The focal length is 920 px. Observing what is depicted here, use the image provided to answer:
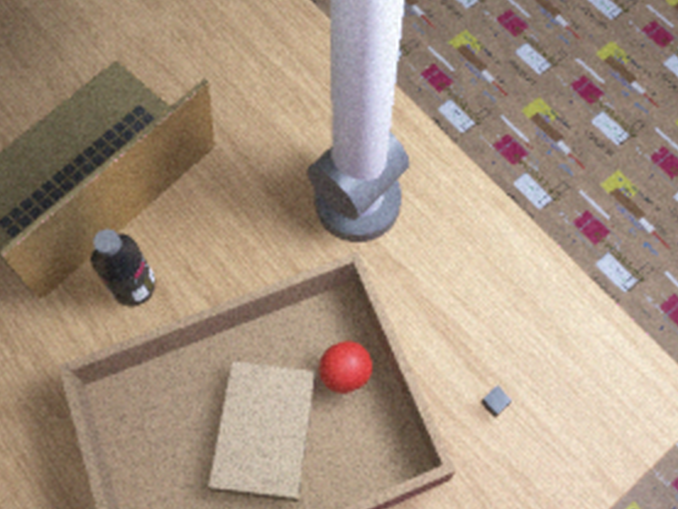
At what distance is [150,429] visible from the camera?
1201mm

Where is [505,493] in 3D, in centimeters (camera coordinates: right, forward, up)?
(20.7, 116.9, -29.4)

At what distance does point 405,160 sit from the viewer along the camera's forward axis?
47.18 inches

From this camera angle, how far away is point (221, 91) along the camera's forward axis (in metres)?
1.392

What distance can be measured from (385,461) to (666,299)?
1.060 meters

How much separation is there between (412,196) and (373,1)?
0.530 metres

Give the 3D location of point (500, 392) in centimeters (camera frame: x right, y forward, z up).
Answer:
(20.6, 118.8, -17.5)

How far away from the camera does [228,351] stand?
4.060 ft

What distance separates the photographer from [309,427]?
47.21 inches

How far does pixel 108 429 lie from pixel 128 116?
0.457 m

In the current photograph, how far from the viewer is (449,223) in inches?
51.40

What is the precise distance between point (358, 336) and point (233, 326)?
167 mm

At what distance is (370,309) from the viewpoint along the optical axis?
1.212 m

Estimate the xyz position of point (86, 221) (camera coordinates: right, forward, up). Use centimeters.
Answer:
(-32.3, 118.8, 4.3)

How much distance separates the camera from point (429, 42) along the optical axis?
2.259 metres

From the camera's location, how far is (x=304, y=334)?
1.245 metres
